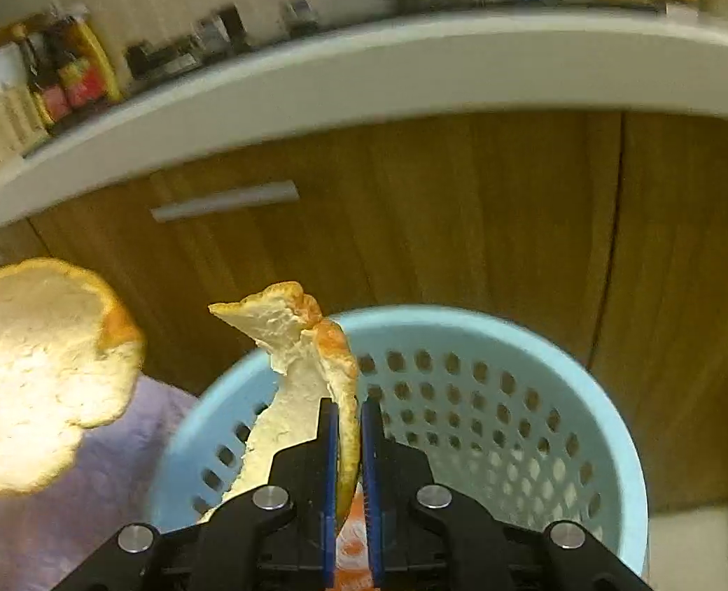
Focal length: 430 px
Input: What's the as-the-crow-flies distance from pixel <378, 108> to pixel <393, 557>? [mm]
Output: 239 mm
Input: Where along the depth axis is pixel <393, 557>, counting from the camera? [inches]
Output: 2.6 in
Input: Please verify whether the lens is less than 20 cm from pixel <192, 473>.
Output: no
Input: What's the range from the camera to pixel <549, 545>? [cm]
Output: 6.2 cm
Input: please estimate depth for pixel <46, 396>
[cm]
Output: 11.9 cm
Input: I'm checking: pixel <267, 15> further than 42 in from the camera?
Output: no
